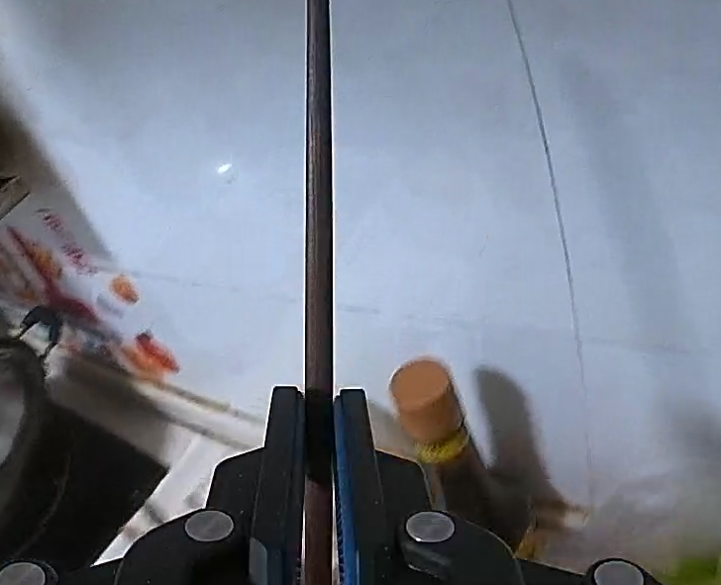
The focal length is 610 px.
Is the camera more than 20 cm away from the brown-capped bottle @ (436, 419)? Yes.
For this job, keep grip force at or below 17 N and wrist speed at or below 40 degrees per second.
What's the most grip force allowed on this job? 17 N
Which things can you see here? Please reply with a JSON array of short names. ["black gripper jaws", "long thin dark stick", "bottle-like object with an orange-brown top", "white surface", "colourful printed packaging", "black rounded object"]
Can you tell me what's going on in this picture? A black gripper holds a long, thin dark stick over a white surface, with an orange-brown-topped object and some colourful printed packaging nearby.
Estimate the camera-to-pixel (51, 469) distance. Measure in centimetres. 54.2 cm.
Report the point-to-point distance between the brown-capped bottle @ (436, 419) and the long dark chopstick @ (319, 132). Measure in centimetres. 19.9 cm.
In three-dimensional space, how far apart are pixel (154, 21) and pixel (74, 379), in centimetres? 59.7 cm.
